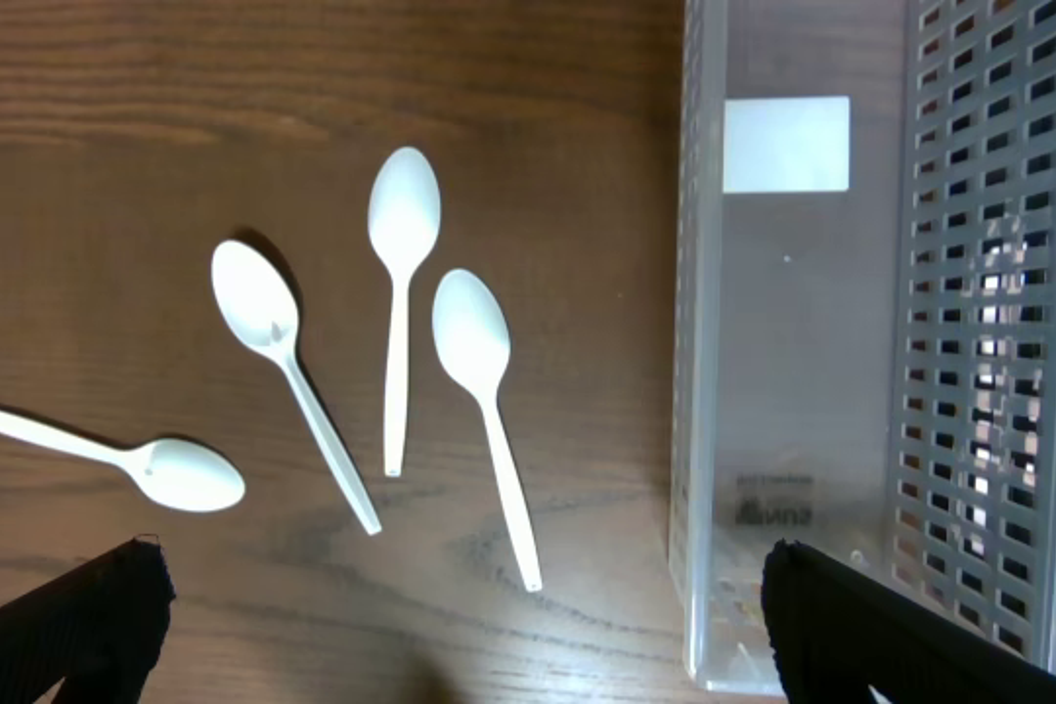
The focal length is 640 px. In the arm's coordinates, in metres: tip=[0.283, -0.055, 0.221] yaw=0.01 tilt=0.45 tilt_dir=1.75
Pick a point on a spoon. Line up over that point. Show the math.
Spoon: pixel (468, 321)
Where the gripper would land: (492, 411)
Gap right in the picture ≈ -0.013 m
Gap up in the picture ≈ 0.045 m
Picture right, in the arm's axes = (cos(yaw), sin(yaw)) = (cos(0.01), sin(0.01)) = (1.000, 0.010)
Picture up, in the arm's axes = (-sin(yaw), cos(yaw)) = (-0.010, 1.000)
Move = gap right × picture right + gap up × picture up = -0.013 × (1.000, 0.010) + 0.045 × (-0.010, 1.000) = (-0.013, 0.045) m
Target = tip + move = (0.283, -0.055) + (-0.013, 0.045) = (0.270, -0.010) m
Length of the move = √((-0.013)² + 0.045²) = 0.047 m
Lined up before moving (within 0.02 m)? 0.047 ≥ 0.02, so no
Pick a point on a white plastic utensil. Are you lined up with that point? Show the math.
White plastic utensil: pixel (251, 290)
Where the gripper would land: (492, 411)
Gap right in the picture ≈ -0.123 m
Gap up in the picture ≈ 0.060 m
Picture right, in the arm's axes = (cos(yaw), sin(yaw)) = (cos(0.01), sin(0.01)) = (1.000, 0.010)
Picture up, in the arm's axes = (-sin(yaw), cos(yaw)) = (-0.010, 1.000)
Move = gap right × picture right + gap up × picture up = -0.123 × (1.000, 0.010) + 0.060 × (-0.010, 1.000) = (-0.124, 0.059) m
Target = tip + move = (0.283, -0.055) + (-0.124, 0.059) = (0.159, 0.004) m
Length of the move = √((-0.124)² + 0.059²) = 0.137 m
Lined up (within 0.02 m)? 0.137 ≥ 0.02, so no
